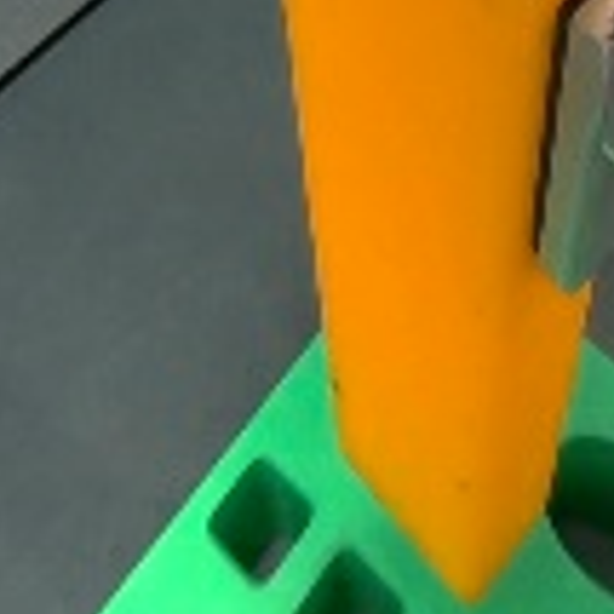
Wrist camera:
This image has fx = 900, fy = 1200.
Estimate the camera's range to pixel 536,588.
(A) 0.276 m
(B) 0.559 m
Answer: (A) 0.276 m
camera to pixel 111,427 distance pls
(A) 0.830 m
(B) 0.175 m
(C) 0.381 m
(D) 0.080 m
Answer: (C) 0.381 m
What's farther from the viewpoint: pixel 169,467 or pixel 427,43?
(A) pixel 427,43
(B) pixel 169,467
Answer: (B) pixel 169,467
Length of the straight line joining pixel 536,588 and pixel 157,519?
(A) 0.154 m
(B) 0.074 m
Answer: (A) 0.154 m
